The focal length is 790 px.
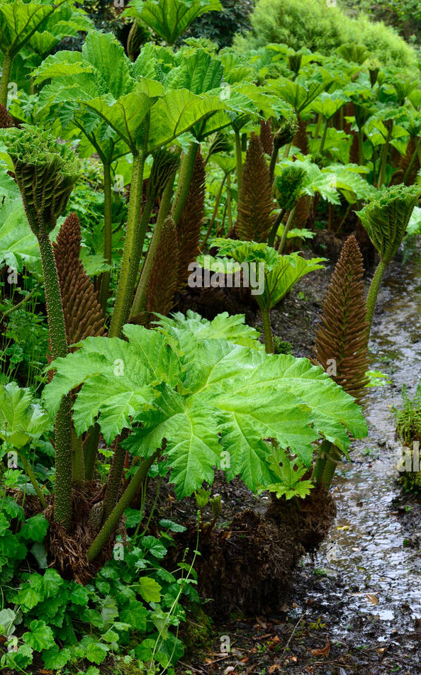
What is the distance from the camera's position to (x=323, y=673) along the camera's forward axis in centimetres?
267

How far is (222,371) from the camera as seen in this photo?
2.14 metres

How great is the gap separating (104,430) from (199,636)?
119 cm

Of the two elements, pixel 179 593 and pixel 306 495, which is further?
pixel 306 495

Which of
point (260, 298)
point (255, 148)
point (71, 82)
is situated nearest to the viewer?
point (71, 82)

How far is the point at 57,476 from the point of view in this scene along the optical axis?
2316 millimetres

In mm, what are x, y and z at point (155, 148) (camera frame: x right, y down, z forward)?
(-164, -563, 2327)

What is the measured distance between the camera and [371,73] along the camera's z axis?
24.0 ft

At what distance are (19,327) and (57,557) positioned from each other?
1.09 metres

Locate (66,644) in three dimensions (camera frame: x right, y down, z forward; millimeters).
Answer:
(-411, 880, 2298)

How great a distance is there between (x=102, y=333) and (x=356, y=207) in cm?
533

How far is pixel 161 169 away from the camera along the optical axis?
2.56 m

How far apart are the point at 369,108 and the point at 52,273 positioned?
5.59 m

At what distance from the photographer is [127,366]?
6.70 feet

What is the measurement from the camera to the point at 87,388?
1.95m

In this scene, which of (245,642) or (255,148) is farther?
(255,148)

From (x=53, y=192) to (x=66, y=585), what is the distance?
3.78ft

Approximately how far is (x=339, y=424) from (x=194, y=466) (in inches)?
18.8

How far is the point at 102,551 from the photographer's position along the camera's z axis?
2480 mm

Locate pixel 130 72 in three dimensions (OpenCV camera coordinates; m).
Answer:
(-0.24, -0.80, 2.35)

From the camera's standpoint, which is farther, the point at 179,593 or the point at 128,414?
the point at 179,593

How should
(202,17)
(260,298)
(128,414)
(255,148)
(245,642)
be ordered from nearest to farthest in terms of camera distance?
(128,414) → (245,642) → (260,298) → (255,148) → (202,17)

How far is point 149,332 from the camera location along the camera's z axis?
2086 mm
